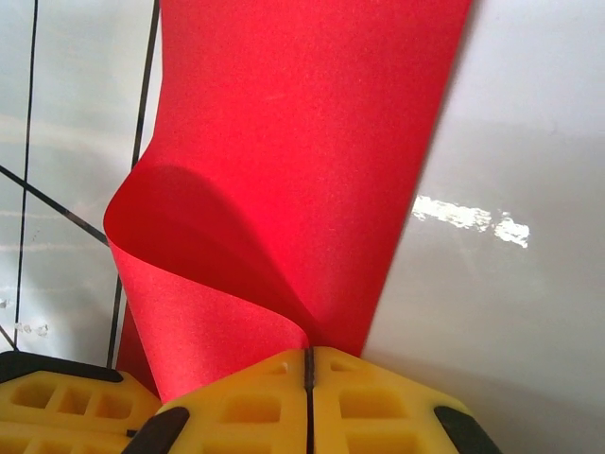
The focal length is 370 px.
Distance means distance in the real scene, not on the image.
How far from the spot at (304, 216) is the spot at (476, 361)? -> around 5 cm
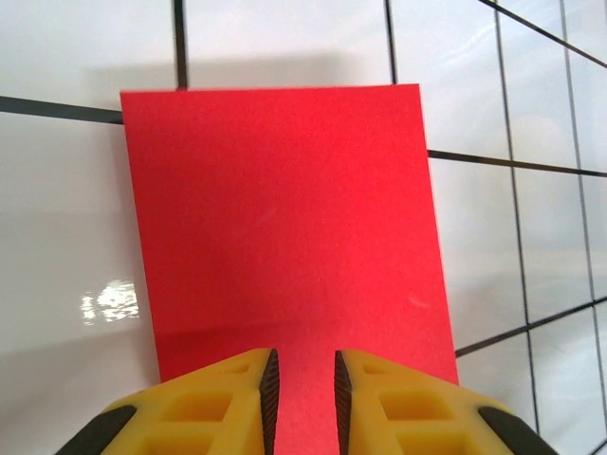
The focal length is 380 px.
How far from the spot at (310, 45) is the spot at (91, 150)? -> around 9 cm
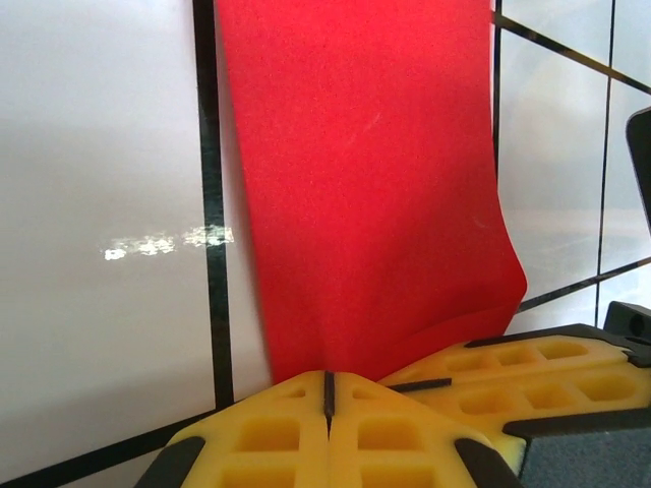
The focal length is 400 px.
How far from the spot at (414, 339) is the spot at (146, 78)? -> around 9 cm
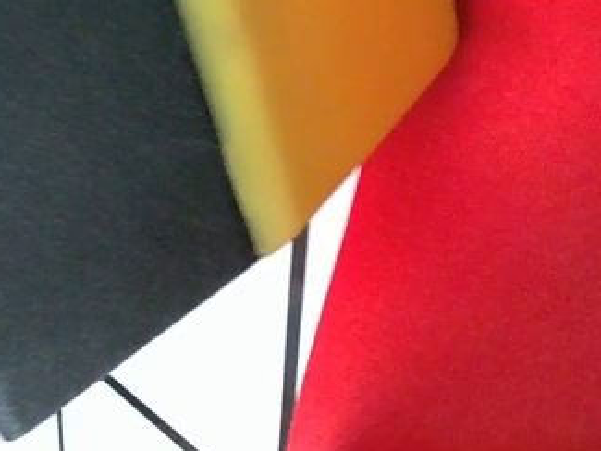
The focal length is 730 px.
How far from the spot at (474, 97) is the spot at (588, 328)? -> around 3 cm
